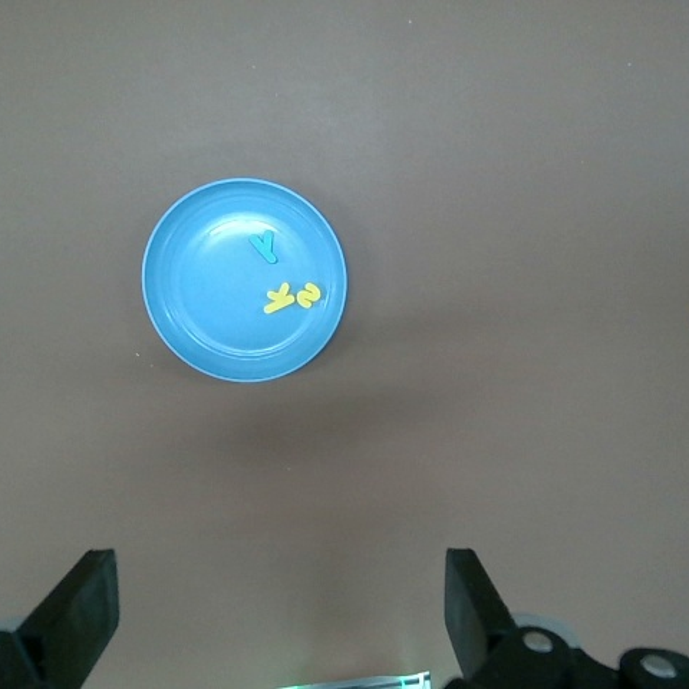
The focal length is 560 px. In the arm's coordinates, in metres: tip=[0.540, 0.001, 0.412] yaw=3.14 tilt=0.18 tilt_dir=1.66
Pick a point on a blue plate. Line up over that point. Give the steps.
Blue plate: pixel (243, 264)
Going straight down, the gripper lands at: (301, 306)
Error right in the picture ~ -0.056 m
Error up in the picture ~ 0.043 m
Picture right, in the arm's axes = (cos(yaw), sin(yaw)) = (cos(3.14), sin(3.14)) = (-1.000, 0.002)
Picture up, in the arm's axes = (-sin(yaw), cos(yaw)) = (-0.002, -1.000)
Move = error right * picture right + error up * picture up = -0.056 * (-1.000, 0.002) + 0.043 * (-0.002, -1.000) = (0.056, -0.043) m
Goal = tip + move = (0.540, 0.001) + (0.056, -0.043) = (0.596, -0.042) m
Distance to move = sqrt(0.056**2 + (-0.043)**2) = 0.071 m
Already lined up (within 0.02 m)? 0.071 >= 0.02, so no
